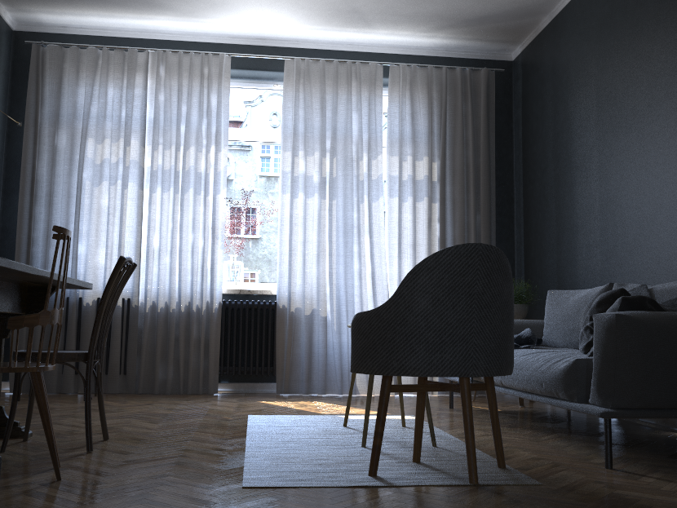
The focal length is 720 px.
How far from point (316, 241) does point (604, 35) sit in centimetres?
263

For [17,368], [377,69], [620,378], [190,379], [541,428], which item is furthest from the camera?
[377,69]

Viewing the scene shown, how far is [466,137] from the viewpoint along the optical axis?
6161mm

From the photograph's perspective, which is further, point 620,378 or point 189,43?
point 189,43

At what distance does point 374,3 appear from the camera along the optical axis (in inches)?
217

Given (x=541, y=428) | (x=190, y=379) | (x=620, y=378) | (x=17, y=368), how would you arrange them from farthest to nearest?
(x=190, y=379) > (x=541, y=428) > (x=620, y=378) > (x=17, y=368)

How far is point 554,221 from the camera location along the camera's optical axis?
5.48 meters

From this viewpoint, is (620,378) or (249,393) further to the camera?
(249,393)

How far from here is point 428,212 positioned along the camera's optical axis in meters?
6.06

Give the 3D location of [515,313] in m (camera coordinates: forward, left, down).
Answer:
(5.16, -1.26, 0.43)

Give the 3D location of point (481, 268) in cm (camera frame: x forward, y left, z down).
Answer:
(247, -49, 5)

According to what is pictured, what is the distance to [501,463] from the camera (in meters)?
2.72

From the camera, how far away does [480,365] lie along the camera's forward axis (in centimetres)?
248

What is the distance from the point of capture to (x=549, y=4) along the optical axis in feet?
17.9

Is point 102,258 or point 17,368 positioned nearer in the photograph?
point 17,368

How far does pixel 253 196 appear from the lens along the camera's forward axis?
248 inches

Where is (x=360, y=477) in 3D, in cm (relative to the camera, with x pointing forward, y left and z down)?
(251, -7, 77)

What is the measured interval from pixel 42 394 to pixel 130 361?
3.31 m

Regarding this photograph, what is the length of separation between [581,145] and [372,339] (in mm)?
3155

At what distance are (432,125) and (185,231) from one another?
87.9 inches

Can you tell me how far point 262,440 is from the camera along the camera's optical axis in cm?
331

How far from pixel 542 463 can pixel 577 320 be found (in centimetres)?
151

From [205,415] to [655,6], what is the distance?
3.54 metres
